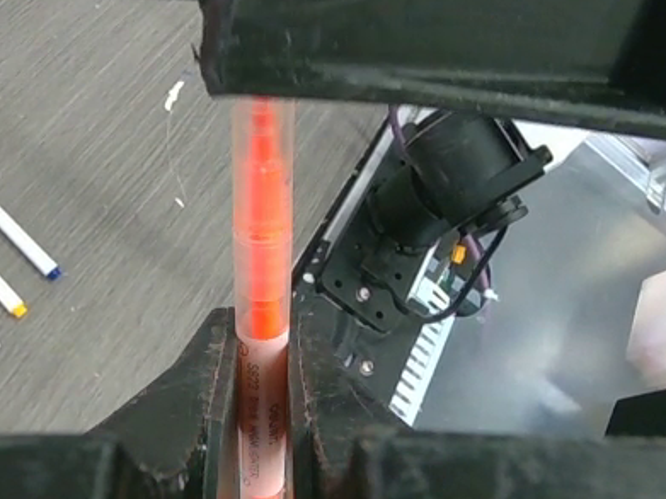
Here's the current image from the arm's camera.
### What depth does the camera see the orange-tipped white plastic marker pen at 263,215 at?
About 10.6 centimetres from the camera.

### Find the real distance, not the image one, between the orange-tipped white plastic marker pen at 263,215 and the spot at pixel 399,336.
roughly 42.6 centimetres

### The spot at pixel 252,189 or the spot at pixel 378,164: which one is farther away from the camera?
The more distant is the spot at pixel 378,164.

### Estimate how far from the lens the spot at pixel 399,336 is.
52.1 centimetres.

